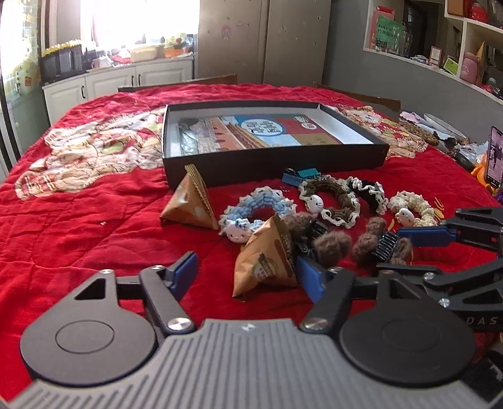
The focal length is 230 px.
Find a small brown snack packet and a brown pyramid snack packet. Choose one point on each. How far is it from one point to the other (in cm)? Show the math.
Small brown snack packet: pixel (266, 260), depth ≈ 13.5 cm
Brown pyramid snack packet: pixel (189, 206), depth ≈ 19.7 cm
Difference in the image plane ≈ 6.8 cm
Depth difference = 19.7 - 13.5 = 6.2 cm
Straight-line distance = √(difference in the image plane² + depth difference²) = √(6.8² + 6.2²) = 9.2 cm
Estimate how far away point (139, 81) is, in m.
1.53
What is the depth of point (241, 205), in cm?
21.8
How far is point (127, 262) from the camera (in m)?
0.17
